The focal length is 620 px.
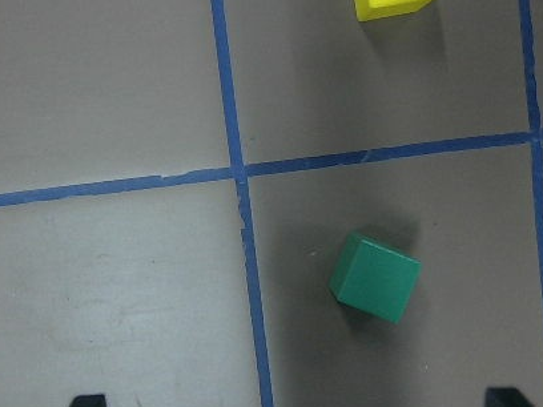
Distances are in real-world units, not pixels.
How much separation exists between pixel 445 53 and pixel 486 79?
3.9 cm

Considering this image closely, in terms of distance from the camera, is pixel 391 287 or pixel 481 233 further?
pixel 481 233

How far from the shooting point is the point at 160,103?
0.48m

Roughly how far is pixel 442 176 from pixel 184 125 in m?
0.21

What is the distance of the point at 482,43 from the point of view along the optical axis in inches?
19.47

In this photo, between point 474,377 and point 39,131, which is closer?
point 39,131

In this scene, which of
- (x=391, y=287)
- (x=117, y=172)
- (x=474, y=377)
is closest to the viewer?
(x=391, y=287)

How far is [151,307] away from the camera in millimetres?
498

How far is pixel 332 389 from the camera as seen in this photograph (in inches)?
20.19

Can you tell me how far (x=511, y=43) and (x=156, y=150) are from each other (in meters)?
0.29

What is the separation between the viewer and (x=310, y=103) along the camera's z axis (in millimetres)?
490

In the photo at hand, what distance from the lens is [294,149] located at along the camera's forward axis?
1.617 ft

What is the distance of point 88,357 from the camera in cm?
49.8

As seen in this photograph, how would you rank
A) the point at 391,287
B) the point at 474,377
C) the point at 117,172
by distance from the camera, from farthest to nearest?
the point at 474,377 > the point at 117,172 > the point at 391,287

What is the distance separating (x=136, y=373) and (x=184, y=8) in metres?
0.29

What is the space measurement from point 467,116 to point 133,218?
0.916ft

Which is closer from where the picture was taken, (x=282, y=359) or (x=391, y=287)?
(x=391, y=287)

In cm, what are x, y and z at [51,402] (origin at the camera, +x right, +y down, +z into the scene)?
(-17.9, 16.2, 50.0)

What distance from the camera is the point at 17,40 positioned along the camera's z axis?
1.546 ft

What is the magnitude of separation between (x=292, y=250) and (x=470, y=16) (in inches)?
9.20

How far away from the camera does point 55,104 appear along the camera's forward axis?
47.8 cm

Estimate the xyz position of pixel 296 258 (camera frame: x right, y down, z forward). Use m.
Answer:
(0.020, 0.044, 0.501)

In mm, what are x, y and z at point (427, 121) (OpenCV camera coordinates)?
(125, -66, 497)
